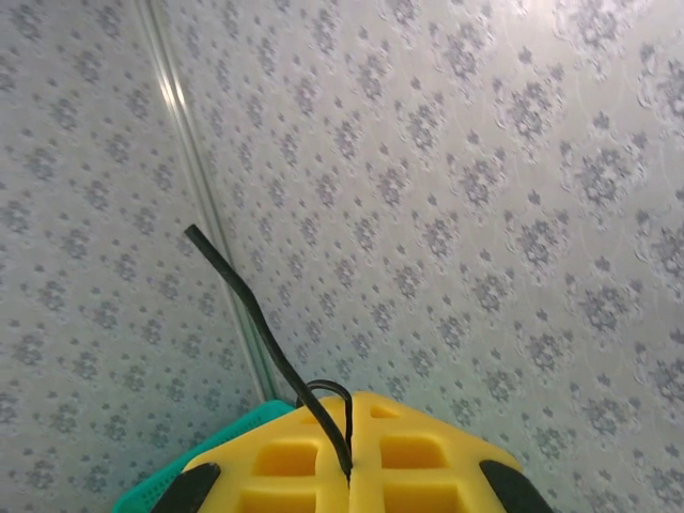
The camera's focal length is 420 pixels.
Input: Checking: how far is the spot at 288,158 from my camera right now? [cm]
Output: Around 63.2 cm.
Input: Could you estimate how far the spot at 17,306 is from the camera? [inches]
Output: Around 24.3 in.
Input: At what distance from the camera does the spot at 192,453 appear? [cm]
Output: Around 79.2 cm.
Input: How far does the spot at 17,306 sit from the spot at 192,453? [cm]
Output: Around 40.2 cm.
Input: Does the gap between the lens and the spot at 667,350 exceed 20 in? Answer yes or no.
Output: No.
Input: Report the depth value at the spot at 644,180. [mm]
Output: Around 343 mm.
